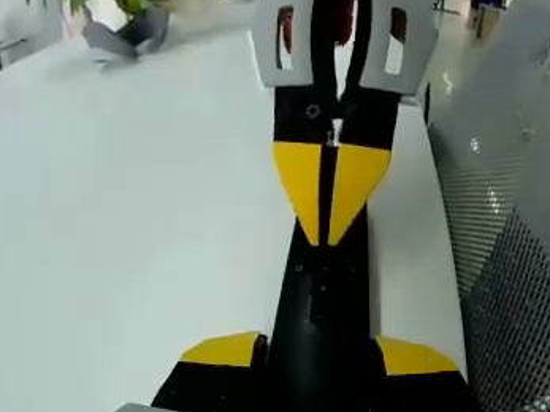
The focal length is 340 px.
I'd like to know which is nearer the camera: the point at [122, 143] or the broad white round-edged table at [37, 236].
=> The broad white round-edged table at [37, 236]
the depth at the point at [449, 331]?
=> 130 mm
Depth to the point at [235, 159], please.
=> 249 mm
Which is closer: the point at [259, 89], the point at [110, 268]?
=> The point at [110, 268]
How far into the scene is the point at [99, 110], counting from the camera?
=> 347 mm
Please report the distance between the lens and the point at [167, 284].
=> 164 mm
